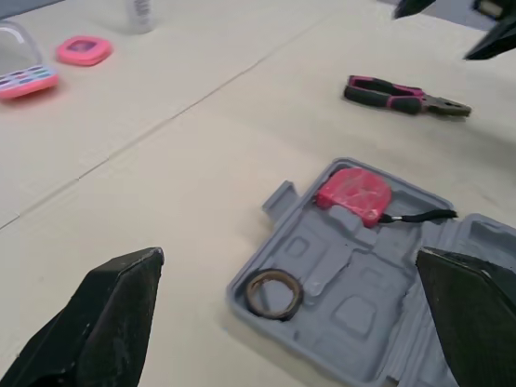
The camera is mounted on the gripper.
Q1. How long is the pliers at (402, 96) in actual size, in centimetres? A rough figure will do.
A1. Physically, the pliers at (402, 96) are about 15 cm in length.

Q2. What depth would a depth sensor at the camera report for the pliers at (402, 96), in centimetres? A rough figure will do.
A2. By my estimate, the pliers at (402, 96) are 45 cm from the camera.

